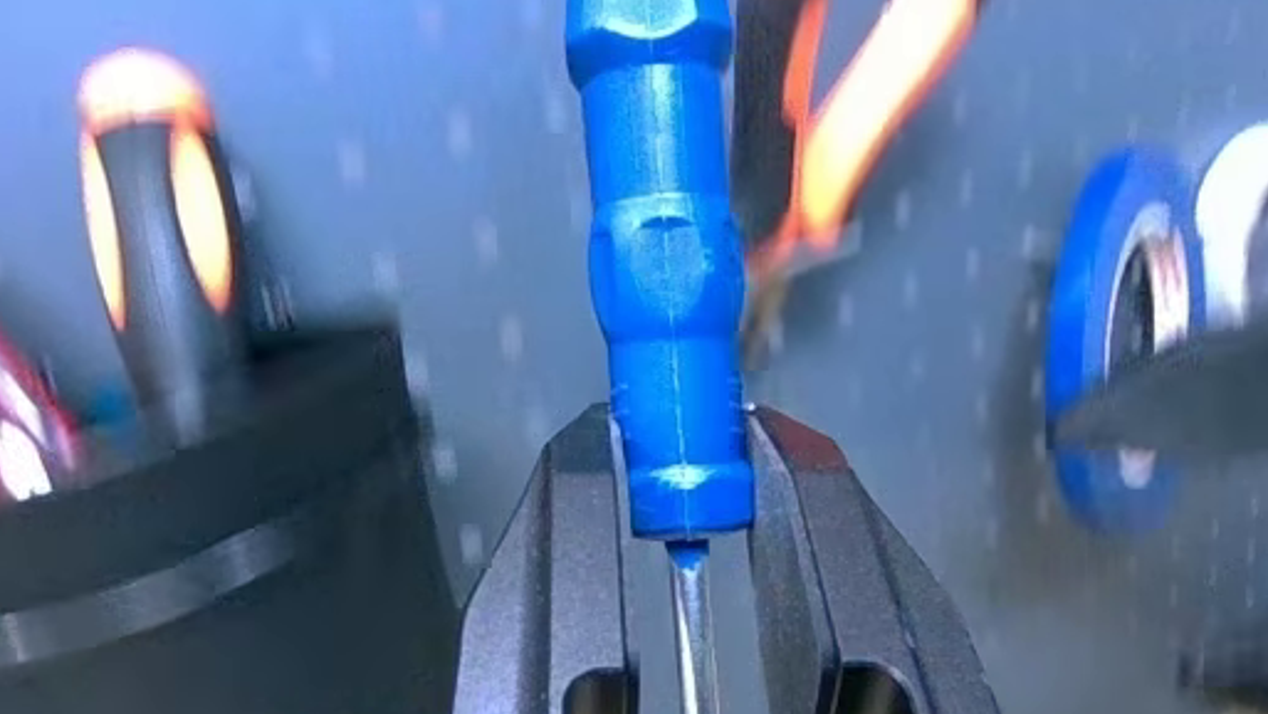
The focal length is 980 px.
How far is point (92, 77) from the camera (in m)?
0.18
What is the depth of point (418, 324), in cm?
22.1
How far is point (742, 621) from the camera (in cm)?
28.4
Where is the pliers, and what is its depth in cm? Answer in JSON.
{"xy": [802, 161], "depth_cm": 22.4}
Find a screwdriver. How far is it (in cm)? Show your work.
Location: (152, 164)
Edge pixels: (92, 256), (238, 230)
Apparent size = √((238 − 92)² + (256 − 230)²) = 148 px
Real size ≈ 2.5 cm
Depth = focal length × real size ÷ apparent size = 980 × 2.5 ÷ 148 = 16.6 cm
